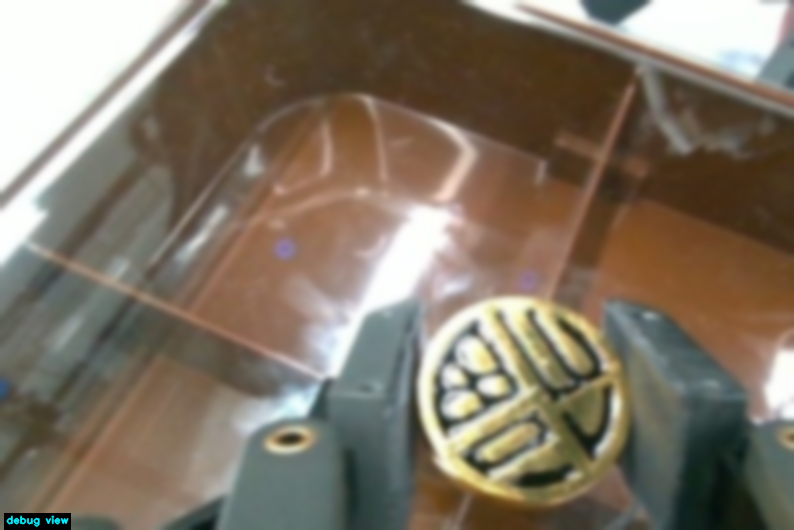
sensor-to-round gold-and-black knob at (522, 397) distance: 89 millimeters
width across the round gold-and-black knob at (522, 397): 33 millimeters
